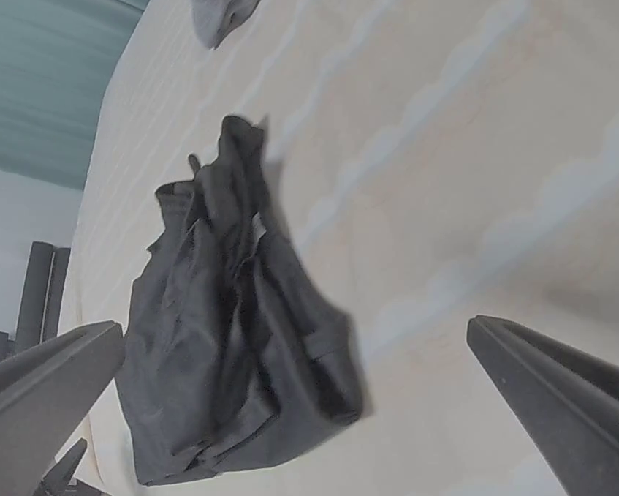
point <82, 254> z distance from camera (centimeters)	89.3
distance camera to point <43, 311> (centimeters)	212.8
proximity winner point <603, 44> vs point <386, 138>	point <603, 44>
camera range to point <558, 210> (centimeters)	11.8
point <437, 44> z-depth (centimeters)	16.1
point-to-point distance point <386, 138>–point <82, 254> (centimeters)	94.6
